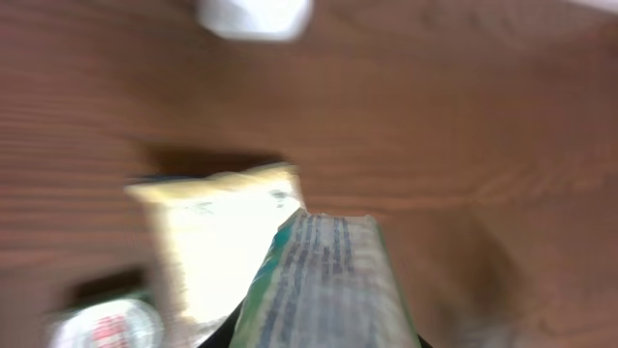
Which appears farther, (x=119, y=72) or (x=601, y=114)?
(x=601, y=114)

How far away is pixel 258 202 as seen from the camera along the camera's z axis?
255 millimetres

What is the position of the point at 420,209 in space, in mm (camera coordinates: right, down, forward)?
(135, 43, 389)

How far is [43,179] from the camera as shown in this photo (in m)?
0.241

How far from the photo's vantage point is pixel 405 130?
390 mm

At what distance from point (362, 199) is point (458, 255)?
163mm

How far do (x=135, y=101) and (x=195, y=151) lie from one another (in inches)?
2.58

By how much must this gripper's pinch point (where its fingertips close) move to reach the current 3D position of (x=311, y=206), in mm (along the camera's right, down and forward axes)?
(1, 0, 235)

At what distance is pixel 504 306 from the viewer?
433 mm

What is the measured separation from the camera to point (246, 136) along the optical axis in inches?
12.17

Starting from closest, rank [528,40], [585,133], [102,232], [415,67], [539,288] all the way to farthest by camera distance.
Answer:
[102,232] < [415,67] < [539,288] < [528,40] < [585,133]

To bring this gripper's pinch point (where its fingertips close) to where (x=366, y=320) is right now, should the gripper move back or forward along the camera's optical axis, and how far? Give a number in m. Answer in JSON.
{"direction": "back", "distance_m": 0.030}

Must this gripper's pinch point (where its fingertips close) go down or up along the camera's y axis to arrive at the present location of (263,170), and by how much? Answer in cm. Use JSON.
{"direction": "up", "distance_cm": 3.7}

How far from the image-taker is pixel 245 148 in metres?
0.308

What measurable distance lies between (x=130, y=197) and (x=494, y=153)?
464 mm

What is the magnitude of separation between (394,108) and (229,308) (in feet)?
0.941

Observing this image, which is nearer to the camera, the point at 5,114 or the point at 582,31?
the point at 5,114

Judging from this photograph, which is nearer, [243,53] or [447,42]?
[243,53]

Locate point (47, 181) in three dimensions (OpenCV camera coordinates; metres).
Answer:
(-0.206, 0.005, 0.242)

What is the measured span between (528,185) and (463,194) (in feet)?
0.466

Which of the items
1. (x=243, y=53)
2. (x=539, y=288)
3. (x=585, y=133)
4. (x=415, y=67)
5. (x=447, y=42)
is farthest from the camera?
(x=585, y=133)

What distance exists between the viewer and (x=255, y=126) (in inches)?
12.34

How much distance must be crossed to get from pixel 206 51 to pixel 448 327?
0.422 m

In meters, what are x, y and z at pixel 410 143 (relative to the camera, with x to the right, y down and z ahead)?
(0.124, -0.039, 0.392)

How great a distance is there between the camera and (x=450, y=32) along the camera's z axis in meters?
0.439

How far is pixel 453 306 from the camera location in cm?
39.6

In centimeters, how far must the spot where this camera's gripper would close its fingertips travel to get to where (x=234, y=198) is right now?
16.1
